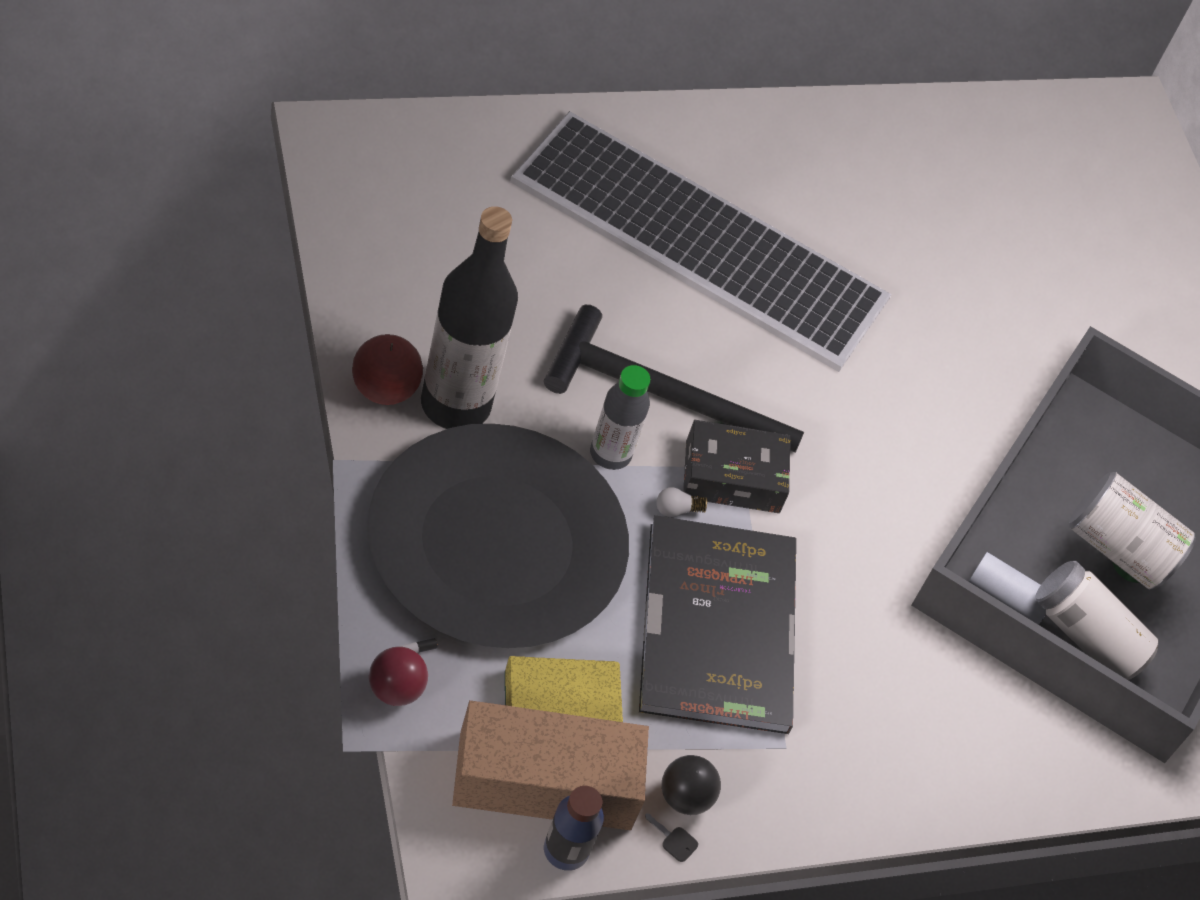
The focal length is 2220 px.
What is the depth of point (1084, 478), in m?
2.44
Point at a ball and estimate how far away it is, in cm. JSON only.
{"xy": [691, 785], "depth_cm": 208.1}
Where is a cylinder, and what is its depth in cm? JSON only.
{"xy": [1008, 587], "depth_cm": 228.9}
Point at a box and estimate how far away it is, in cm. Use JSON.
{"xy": [549, 762], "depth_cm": 205.3}
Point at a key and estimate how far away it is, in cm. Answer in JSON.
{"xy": [676, 840], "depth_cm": 210.2}
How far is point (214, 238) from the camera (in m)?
3.28
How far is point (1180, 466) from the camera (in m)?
2.47
